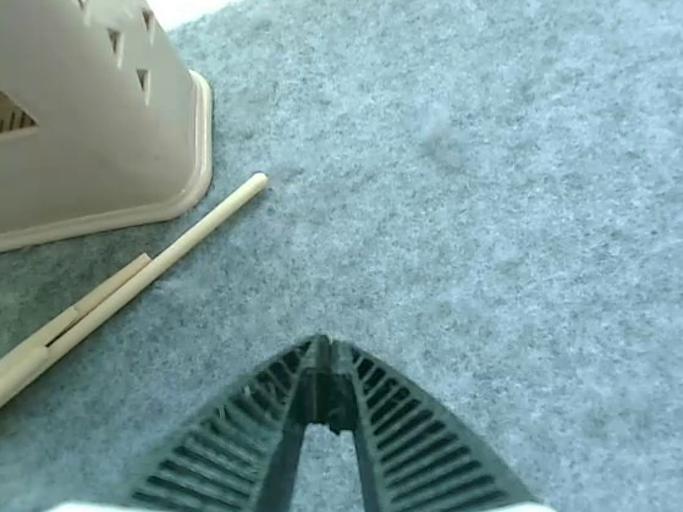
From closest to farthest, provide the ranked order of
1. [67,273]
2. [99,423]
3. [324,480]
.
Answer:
[324,480]
[99,423]
[67,273]

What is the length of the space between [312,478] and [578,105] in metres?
0.157

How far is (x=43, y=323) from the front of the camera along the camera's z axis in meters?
0.202

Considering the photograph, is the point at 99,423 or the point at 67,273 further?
the point at 67,273

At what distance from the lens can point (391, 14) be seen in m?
0.235

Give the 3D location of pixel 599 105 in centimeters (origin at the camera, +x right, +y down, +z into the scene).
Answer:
(9.4, -5.5, 19.6)

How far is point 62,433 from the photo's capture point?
0.182 metres

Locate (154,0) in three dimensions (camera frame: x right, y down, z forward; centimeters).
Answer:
(-9.0, -12.3, 26.8)

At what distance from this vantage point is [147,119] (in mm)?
178

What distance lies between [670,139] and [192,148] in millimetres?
170

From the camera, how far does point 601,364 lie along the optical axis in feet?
0.522

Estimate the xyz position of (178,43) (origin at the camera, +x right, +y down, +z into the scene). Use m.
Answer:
(-0.073, -0.096, 0.252)

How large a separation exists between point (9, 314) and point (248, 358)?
9.5 cm

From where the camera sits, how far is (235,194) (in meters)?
0.202

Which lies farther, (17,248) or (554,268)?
(17,248)

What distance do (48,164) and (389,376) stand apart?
0.446ft

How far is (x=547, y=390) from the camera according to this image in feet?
0.522

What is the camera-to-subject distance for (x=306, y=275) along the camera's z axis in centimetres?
19.0

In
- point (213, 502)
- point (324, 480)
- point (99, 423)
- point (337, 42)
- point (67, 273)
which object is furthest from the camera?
point (337, 42)

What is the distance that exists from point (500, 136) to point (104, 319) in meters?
0.154

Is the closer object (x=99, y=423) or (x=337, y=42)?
(x=99, y=423)

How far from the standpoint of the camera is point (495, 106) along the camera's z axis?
205mm
